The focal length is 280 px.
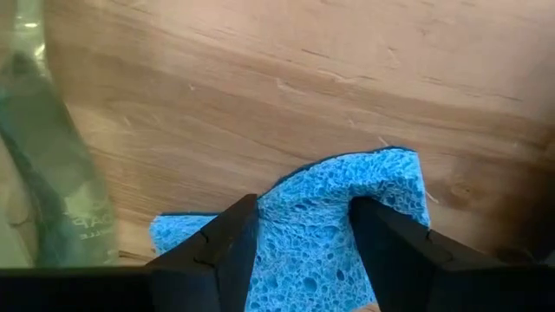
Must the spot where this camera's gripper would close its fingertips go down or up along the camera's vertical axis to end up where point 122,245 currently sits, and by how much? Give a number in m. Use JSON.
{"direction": "down", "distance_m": 0.019}

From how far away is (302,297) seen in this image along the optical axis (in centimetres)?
12.0

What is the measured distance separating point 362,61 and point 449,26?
26 mm

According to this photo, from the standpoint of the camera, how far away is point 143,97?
0.092m

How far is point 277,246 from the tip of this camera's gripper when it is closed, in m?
0.022

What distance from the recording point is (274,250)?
0.369 ft

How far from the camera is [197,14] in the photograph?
0.266ft

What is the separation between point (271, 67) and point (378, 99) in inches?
1.39

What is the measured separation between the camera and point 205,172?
102mm

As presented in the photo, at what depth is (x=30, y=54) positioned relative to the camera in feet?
0.284

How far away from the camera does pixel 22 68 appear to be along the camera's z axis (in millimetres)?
88

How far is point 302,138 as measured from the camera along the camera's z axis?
0.314 ft

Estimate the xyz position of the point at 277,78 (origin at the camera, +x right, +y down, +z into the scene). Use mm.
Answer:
(-1, -25, 88)

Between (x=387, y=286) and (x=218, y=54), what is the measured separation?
0.084m

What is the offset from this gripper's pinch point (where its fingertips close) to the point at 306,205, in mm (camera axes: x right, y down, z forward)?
(-2, -1, -6)

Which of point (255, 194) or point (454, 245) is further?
point (255, 194)

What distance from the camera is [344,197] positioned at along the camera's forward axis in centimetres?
10.1

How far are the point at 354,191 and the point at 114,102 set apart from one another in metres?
0.087

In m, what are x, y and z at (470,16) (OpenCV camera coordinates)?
(0.054, -0.040, 0.079)

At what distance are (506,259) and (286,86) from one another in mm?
114

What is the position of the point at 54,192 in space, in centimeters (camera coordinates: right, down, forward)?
(-8.7, 1.4, 10.6)

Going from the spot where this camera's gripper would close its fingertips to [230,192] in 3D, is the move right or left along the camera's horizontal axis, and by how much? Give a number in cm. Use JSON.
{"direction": "left", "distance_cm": 3.0}

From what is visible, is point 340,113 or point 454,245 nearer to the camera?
point 454,245

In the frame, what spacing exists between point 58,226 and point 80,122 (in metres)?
0.047
